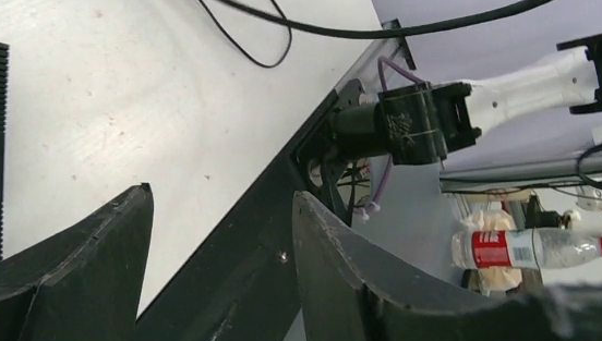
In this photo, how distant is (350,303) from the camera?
73 mm

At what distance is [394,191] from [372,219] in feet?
0.281

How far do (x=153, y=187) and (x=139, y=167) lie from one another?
0.77 inches

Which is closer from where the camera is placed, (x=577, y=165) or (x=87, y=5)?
(x=87, y=5)

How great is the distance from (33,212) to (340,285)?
0.828 feet

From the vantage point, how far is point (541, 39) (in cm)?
71.1

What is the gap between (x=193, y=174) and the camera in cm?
38.2

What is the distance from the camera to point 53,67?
0.947ft

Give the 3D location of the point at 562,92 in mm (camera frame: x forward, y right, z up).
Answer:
(538, 276, 85)

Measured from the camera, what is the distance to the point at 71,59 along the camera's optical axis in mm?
299

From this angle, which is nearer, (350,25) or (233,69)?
(233,69)

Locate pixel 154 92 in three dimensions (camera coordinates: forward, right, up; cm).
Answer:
(35.7, -11.5, 6.2)

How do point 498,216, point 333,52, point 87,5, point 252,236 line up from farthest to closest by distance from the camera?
point 498,216
point 333,52
point 252,236
point 87,5

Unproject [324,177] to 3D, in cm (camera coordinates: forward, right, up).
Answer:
(52.5, 2.4, -0.7)

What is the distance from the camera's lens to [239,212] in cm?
42.3

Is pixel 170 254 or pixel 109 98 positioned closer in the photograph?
pixel 109 98

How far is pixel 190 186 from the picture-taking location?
0.378 metres

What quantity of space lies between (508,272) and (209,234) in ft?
2.305

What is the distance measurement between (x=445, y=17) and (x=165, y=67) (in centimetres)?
52.4

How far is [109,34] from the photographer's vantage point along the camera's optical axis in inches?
12.88

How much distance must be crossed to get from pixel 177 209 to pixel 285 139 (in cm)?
16.8

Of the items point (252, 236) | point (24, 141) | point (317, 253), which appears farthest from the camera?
point (252, 236)

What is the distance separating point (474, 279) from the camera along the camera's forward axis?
89.3cm
